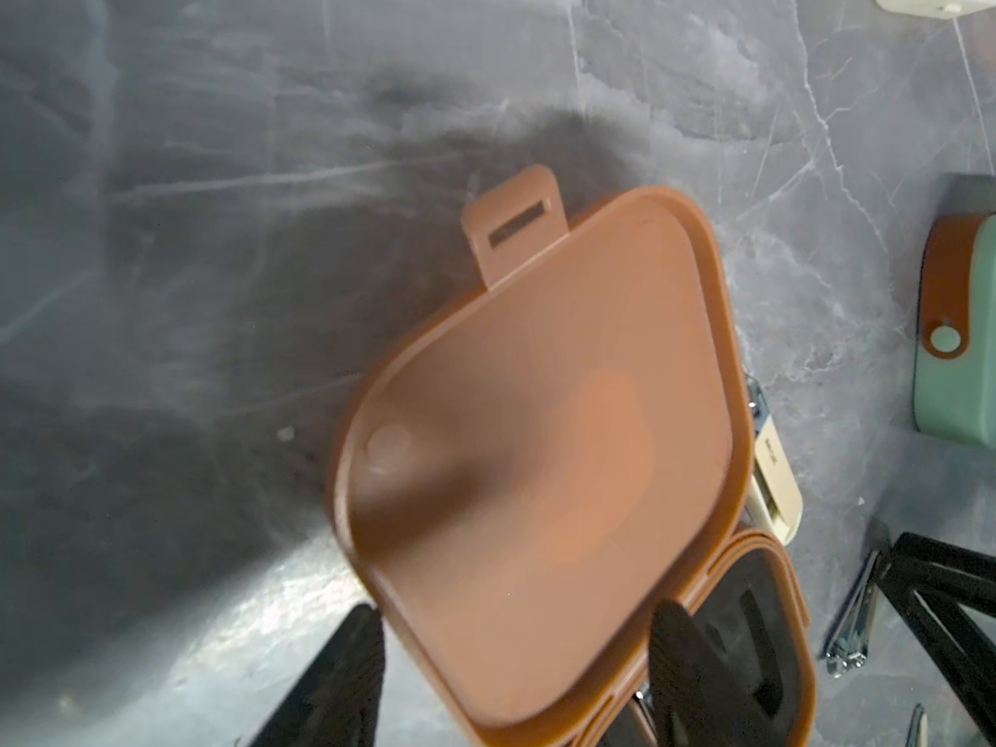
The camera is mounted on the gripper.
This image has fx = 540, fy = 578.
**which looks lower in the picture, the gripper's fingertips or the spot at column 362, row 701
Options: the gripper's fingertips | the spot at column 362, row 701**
the spot at column 362, row 701

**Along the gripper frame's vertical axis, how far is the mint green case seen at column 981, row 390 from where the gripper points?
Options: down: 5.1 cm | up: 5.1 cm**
down: 5.1 cm

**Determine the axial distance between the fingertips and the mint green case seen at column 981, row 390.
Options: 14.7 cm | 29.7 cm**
14.7 cm

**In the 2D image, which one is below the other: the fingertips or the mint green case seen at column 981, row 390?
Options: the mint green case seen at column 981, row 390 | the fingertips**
the fingertips

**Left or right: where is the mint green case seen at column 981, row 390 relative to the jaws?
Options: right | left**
right

